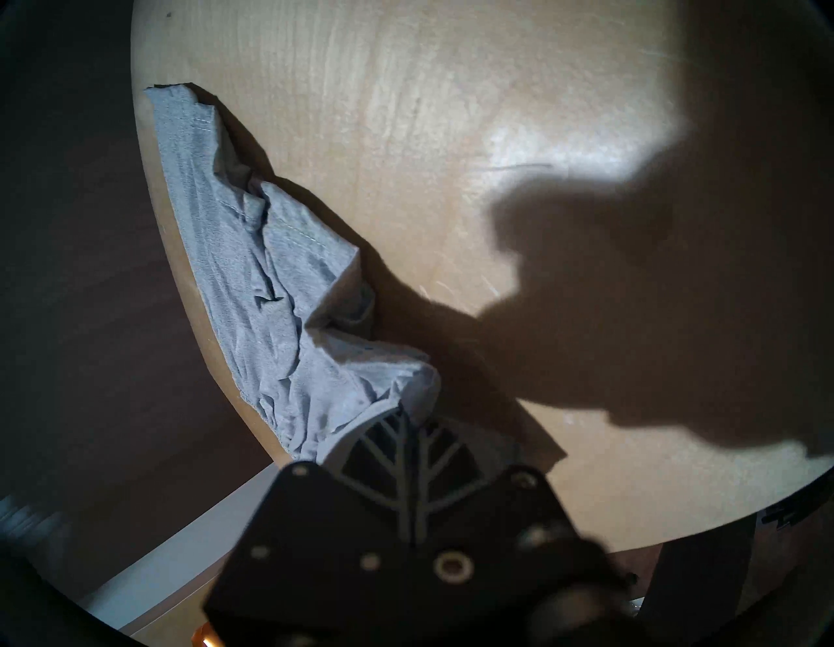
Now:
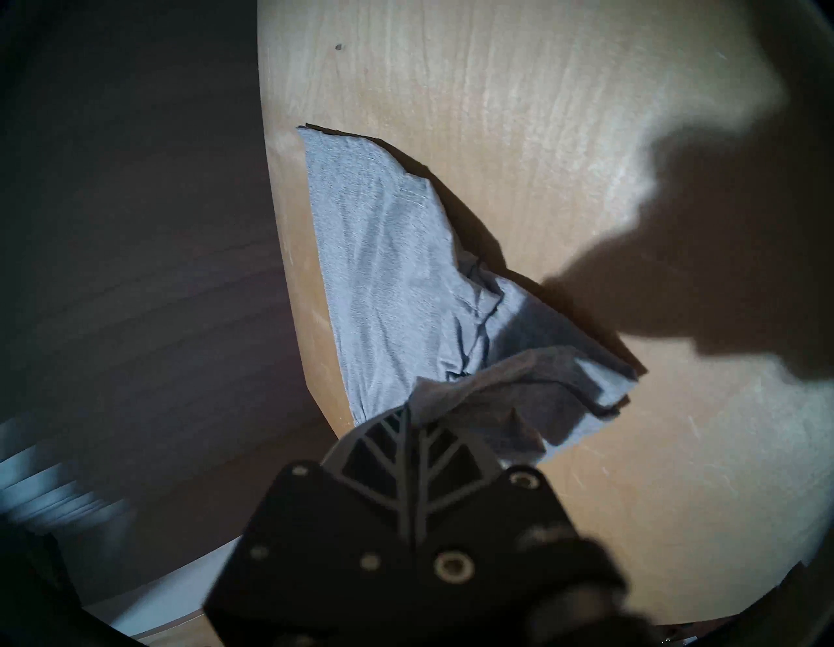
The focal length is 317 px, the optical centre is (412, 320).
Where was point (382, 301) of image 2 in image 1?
[215, 244]
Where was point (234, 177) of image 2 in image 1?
[127, 158]
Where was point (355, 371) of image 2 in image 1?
[223, 334]
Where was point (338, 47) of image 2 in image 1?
[169, 15]
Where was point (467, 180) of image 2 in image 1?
[239, 100]
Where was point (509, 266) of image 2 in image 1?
[277, 174]
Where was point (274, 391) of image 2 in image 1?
[188, 388]
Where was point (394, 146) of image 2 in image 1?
[199, 86]
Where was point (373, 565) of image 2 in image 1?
on the gripper
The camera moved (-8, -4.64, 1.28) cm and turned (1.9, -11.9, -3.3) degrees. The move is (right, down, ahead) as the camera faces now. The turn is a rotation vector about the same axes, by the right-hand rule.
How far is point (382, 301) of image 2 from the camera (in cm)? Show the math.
In image 1: (215, 244)
Lens distortion: too large to triangulate
Depth by eye ≈ 26.6 cm
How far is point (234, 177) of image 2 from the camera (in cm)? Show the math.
In image 1: (127, 158)
Lens distortion: too large to triangulate
Depth by eye ≈ 85.1 cm
